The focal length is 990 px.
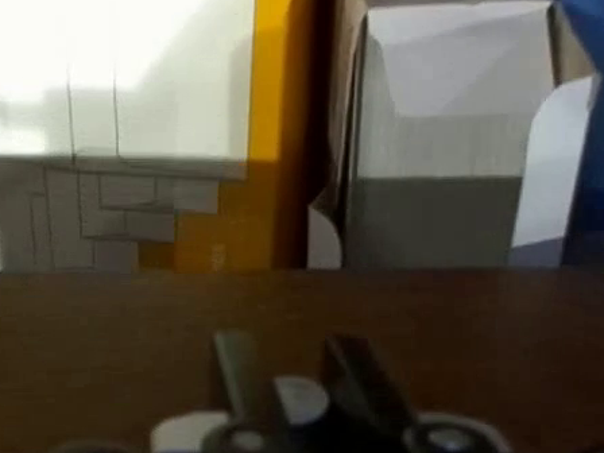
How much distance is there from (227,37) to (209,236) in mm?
67

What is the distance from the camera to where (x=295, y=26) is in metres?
0.294

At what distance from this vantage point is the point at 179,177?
0.311m

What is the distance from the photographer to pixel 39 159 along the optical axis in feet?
1.005

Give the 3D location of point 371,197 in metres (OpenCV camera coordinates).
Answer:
(0.018, -0.008, 0.283)

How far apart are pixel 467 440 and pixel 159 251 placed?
0.203 meters

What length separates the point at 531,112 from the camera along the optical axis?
0.872 feet

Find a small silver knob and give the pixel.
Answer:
(301, 402)

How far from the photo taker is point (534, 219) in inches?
11.00

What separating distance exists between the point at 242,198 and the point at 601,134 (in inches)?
4.05

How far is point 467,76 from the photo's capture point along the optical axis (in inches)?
10.40

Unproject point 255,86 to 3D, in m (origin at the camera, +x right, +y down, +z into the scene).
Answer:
(-0.014, -0.041, 0.297)

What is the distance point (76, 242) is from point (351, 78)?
0.351 feet

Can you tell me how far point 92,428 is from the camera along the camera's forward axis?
7.56 inches

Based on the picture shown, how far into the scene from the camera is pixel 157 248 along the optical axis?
0.323 meters
